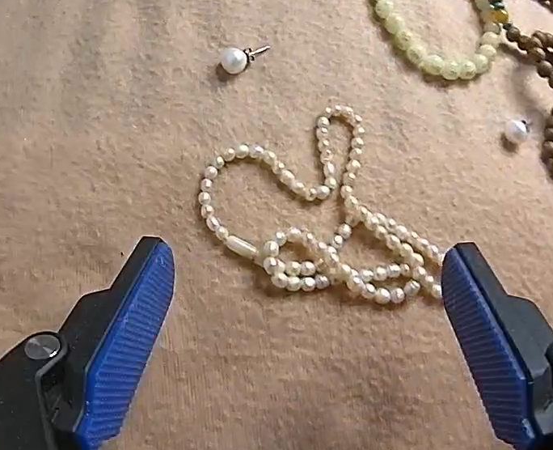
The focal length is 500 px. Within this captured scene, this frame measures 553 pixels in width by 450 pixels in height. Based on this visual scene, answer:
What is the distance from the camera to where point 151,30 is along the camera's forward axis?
0.521 ft

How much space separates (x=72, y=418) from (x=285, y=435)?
80 millimetres

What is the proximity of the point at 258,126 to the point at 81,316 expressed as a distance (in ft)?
0.292

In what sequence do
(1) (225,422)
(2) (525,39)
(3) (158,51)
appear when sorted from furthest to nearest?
(2) (525,39)
(3) (158,51)
(1) (225,422)

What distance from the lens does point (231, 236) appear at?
14.6 cm

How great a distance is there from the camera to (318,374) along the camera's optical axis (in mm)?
142

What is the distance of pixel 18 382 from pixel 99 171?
8.6cm

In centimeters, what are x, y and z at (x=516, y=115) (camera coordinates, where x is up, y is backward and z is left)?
(4.0, -17.7, -9.4)

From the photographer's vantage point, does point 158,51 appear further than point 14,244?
Yes

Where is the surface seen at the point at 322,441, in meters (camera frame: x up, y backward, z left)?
(-0.065, -0.138, -0.013)

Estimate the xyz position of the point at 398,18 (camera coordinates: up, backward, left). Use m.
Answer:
(0.077, -0.172, -0.046)

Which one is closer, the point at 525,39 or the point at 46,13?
the point at 46,13

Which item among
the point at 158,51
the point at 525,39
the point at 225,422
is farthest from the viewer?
the point at 525,39

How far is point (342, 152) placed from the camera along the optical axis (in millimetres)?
161

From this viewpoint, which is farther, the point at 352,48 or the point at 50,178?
the point at 352,48

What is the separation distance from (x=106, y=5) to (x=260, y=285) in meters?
0.110

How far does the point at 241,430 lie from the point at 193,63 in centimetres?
11.6

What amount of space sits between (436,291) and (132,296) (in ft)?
0.313

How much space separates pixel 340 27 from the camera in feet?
0.566

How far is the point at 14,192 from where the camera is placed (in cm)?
13.8

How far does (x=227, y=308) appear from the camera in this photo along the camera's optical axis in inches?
5.62

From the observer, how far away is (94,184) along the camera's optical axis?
14.4 cm

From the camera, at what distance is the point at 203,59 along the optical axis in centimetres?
16.0
